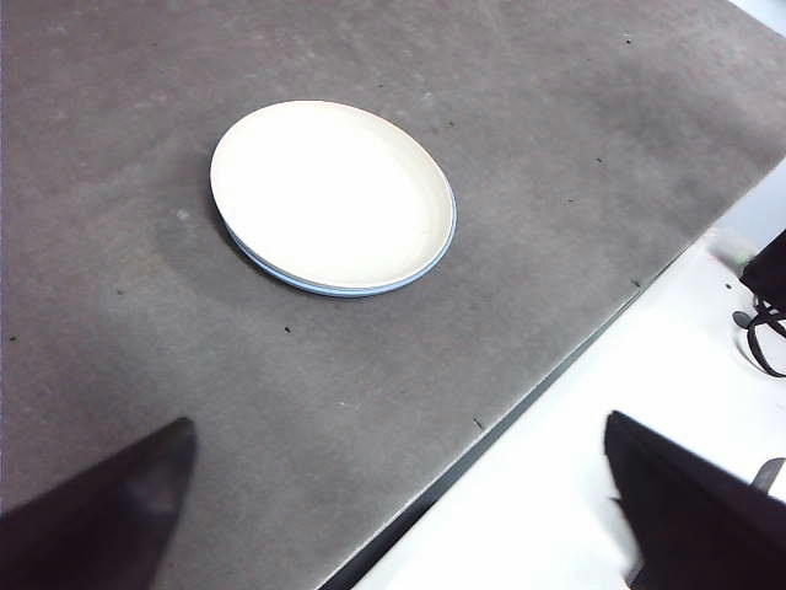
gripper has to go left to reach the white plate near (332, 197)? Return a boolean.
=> true
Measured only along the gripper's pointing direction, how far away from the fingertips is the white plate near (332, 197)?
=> The axial distance from the jaws to the white plate near (332, 197) is 0.383 m.
